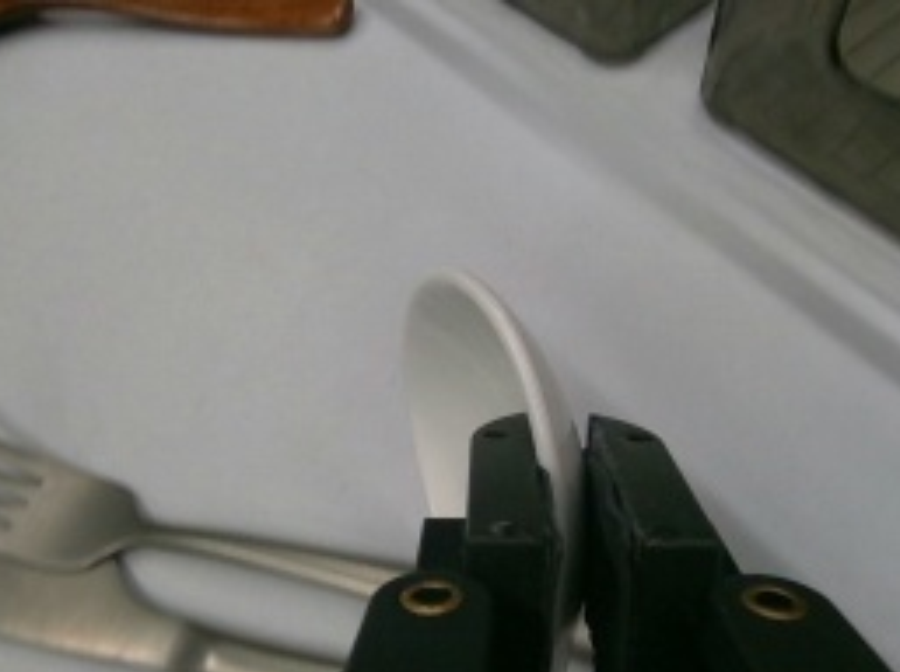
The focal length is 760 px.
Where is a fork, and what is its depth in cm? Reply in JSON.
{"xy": [22, 502], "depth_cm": 17.2}
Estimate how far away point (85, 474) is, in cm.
17.4
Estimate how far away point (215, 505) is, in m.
0.168
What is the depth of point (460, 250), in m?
0.194
